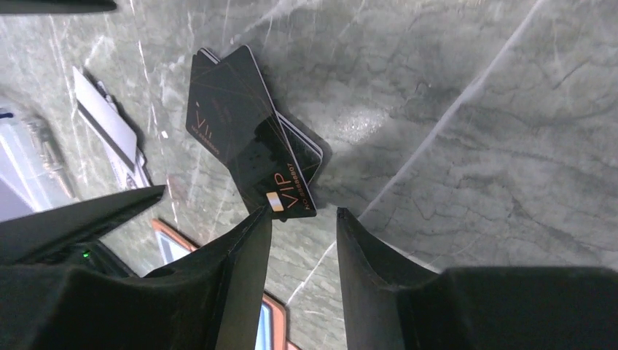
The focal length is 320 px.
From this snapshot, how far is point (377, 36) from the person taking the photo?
10.8 centimetres

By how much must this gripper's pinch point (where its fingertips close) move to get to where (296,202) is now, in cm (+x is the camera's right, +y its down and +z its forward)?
(-0.3, -0.4, 1.2)

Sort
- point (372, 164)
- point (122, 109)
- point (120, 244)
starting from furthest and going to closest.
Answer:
1. point (120, 244)
2. point (122, 109)
3. point (372, 164)

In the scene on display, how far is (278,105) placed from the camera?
148 mm

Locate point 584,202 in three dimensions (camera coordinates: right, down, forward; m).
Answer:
(0.080, 0.009, 0.093)

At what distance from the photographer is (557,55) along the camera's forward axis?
83mm

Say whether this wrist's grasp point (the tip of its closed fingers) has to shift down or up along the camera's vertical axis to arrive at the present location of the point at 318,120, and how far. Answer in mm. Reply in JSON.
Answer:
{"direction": "up", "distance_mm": 42}

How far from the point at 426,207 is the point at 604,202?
0.052m

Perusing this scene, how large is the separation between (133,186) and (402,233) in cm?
25.0

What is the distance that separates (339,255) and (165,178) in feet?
0.597

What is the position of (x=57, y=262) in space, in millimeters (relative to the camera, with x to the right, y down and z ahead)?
(-96, 33, 117)

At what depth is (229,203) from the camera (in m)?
0.209

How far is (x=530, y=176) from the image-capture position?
9.9 cm

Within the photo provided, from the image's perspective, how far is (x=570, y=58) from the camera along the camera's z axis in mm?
82

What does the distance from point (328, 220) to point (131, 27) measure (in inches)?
6.61

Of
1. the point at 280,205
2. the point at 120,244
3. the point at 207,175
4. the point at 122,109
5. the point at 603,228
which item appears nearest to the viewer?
the point at 603,228

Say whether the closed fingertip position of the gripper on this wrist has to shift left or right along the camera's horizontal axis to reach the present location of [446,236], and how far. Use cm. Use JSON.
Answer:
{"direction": "right", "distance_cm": 5.8}

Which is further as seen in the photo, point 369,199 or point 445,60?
point 369,199

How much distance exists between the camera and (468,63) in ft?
0.314

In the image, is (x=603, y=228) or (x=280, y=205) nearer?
(x=603, y=228)

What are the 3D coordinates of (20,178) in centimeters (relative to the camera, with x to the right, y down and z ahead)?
(-37.9, 0.6, 40.2)

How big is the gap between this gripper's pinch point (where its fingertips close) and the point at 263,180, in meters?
0.032

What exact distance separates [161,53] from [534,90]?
0.614 feet

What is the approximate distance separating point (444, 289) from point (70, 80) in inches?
14.02

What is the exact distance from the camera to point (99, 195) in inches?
14.86

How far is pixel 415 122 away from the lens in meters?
0.113

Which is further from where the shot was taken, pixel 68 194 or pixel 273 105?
pixel 68 194
